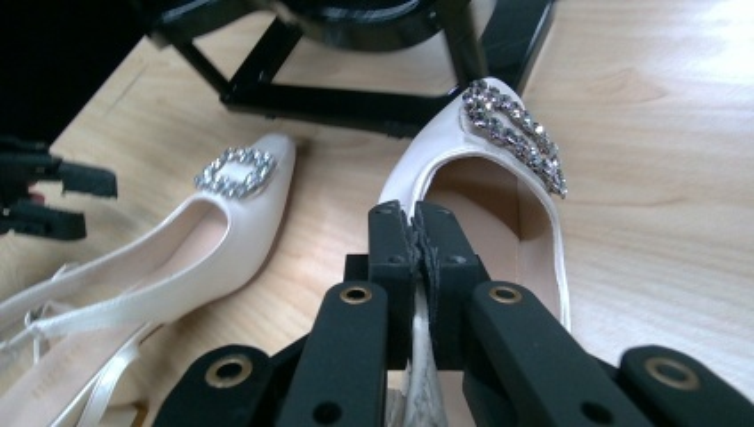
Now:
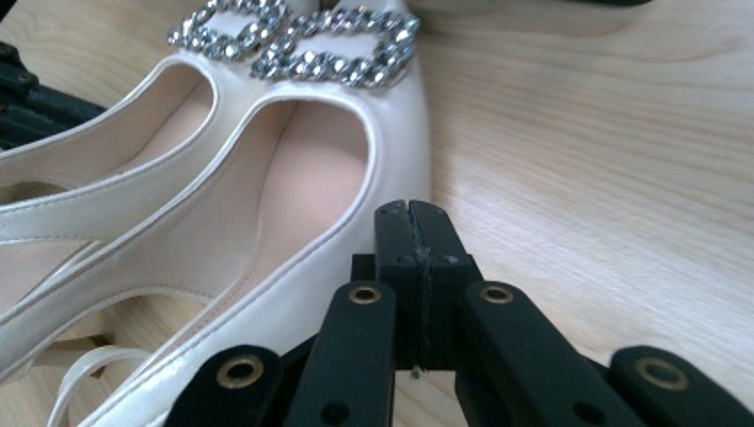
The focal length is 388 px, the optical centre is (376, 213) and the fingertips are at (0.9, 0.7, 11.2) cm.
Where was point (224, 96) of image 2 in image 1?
[236, 222]
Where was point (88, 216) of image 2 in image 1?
[151, 305]
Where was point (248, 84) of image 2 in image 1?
[251, 213]
